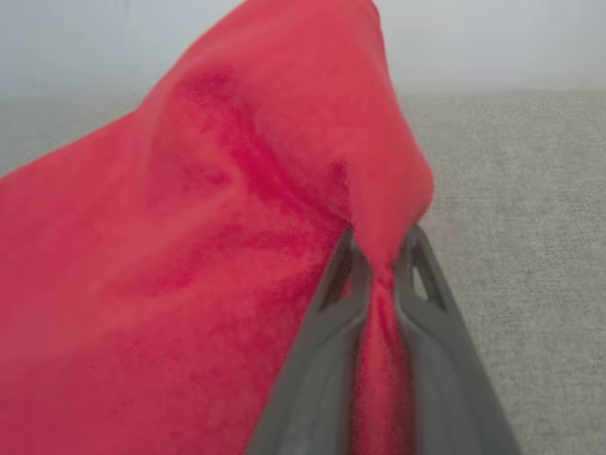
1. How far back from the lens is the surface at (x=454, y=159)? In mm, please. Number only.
225
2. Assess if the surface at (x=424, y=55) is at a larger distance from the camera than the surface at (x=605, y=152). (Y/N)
Y
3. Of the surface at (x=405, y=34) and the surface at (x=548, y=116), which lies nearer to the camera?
surface at (x=548, y=116)
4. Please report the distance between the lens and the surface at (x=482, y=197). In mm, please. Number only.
202
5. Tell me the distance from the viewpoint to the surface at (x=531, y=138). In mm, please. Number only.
230
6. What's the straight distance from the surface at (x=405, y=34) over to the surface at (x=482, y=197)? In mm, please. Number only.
234
